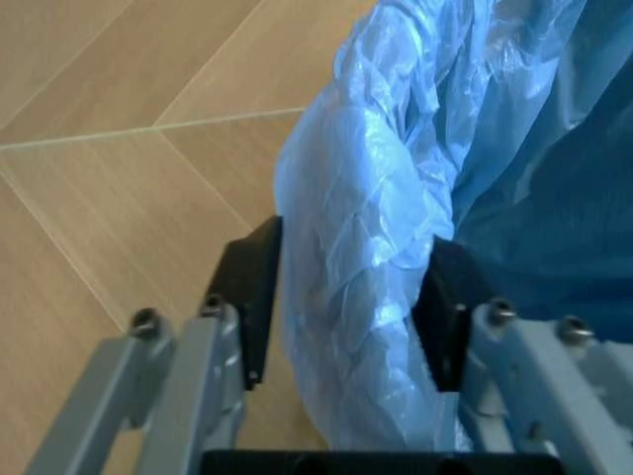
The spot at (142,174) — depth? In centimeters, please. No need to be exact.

32 cm

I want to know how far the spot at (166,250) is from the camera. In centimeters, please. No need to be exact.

30 cm

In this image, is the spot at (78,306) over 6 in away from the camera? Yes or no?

yes

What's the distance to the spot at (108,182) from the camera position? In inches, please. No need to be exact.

13 in

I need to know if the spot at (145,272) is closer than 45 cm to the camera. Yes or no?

yes

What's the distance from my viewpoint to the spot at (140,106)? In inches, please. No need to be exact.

14 in

